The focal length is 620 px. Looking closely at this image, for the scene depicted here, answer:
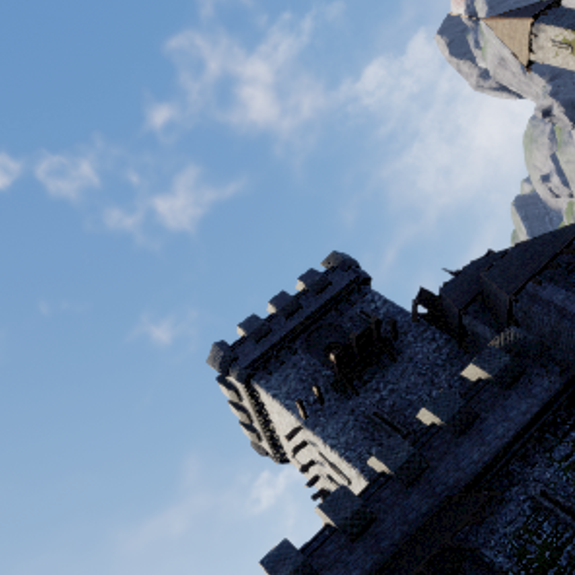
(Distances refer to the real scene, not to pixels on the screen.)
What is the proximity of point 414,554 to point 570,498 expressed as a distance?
6.25m

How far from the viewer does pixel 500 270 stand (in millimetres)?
32040

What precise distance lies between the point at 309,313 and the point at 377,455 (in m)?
15.5

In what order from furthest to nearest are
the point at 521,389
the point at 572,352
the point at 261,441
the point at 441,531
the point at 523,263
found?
the point at 261,441 → the point at 523,263 → the point at 572,352 → the point at 521,389 → the point at 441,531

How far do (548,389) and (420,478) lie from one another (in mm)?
6623

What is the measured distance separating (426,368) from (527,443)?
10.7 metres

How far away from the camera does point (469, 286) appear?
114ft

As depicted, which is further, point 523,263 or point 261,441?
point 261,441

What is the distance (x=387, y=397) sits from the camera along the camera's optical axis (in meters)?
33.7

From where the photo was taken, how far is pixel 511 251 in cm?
3343

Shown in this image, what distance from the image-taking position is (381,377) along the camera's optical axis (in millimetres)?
34722

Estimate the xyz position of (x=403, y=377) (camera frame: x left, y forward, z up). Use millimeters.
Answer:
(-6543, 34392, -5187)

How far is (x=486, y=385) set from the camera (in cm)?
2594

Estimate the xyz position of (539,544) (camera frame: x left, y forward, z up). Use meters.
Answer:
(-8.99, 21.28, -9.22)

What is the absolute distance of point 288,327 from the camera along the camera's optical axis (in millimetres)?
38387

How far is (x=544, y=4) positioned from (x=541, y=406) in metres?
37.4

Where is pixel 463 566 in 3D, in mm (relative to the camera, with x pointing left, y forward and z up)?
(-6425, 21705, -10183)

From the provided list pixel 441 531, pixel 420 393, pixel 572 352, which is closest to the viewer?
pixel 441 531

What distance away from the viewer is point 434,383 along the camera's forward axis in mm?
33657

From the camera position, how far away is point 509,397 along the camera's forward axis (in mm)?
25295

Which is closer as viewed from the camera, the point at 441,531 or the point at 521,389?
the point at 441,531

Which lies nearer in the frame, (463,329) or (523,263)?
(523,263)

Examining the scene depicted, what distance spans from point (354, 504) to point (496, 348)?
364 inches
